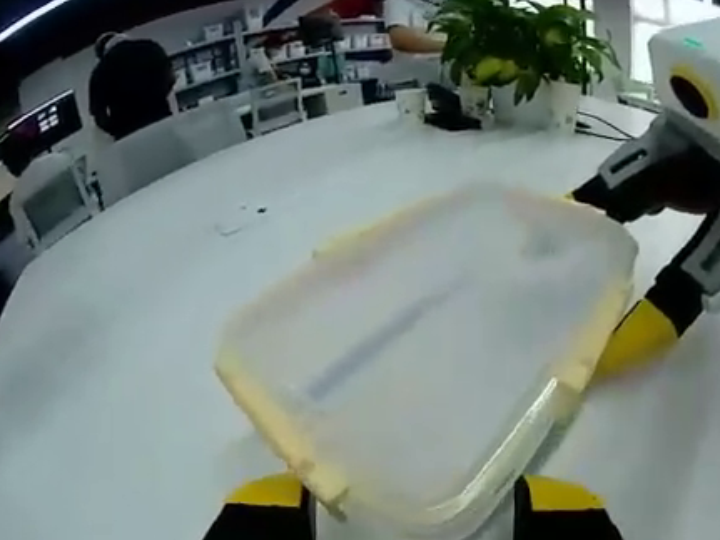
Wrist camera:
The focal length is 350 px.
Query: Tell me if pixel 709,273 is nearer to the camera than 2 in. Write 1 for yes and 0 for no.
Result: 0
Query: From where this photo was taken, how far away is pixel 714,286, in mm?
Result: Maybe 93 mm.
